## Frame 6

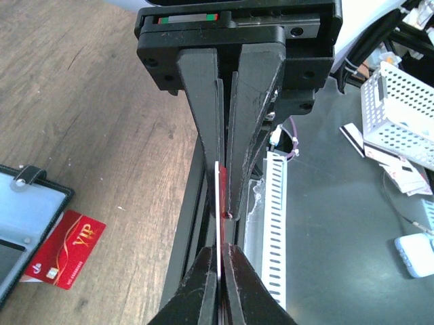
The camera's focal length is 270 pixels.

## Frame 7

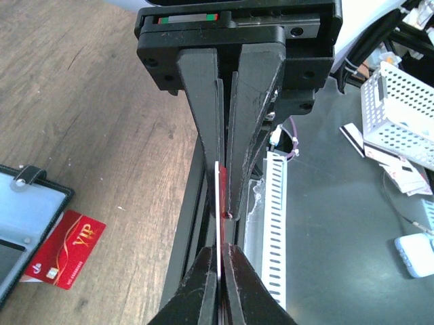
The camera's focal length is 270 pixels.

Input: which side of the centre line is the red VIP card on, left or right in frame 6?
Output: left
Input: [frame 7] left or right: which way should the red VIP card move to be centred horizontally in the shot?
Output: right
